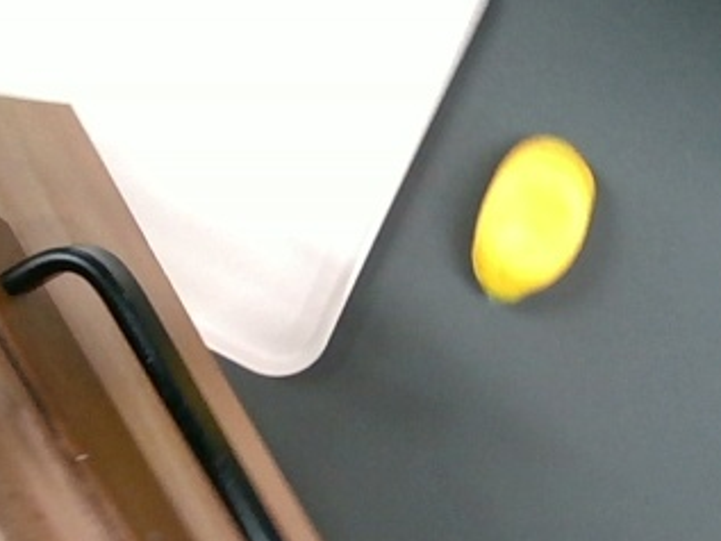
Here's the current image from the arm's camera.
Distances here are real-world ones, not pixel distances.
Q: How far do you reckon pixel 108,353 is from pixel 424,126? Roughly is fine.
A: I'd say 25 cm.
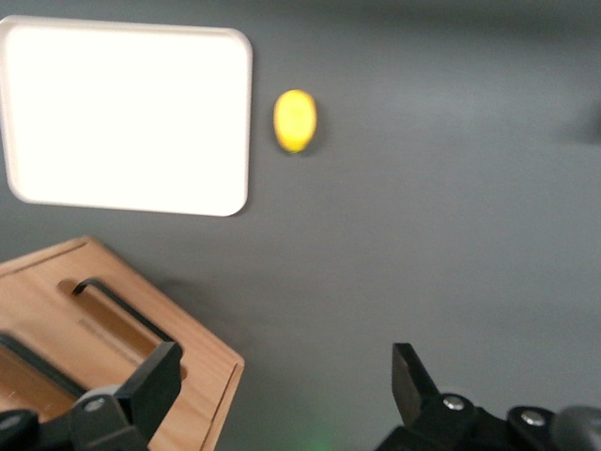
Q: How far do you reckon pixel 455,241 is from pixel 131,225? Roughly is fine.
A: I'd say 52 cm.
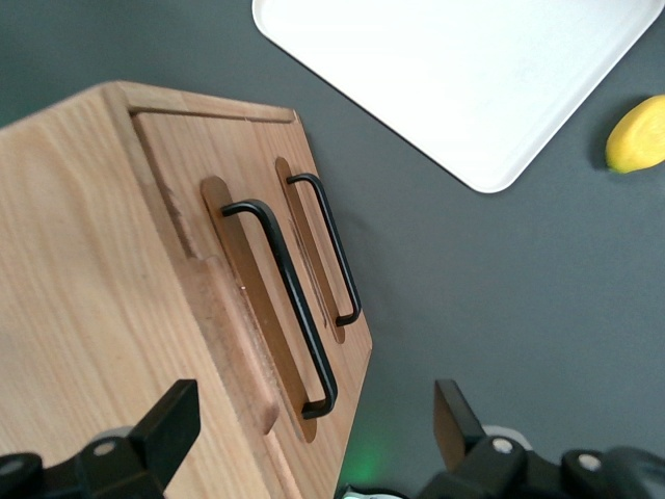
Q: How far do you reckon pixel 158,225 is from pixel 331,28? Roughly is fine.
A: I'd say 37 cm.
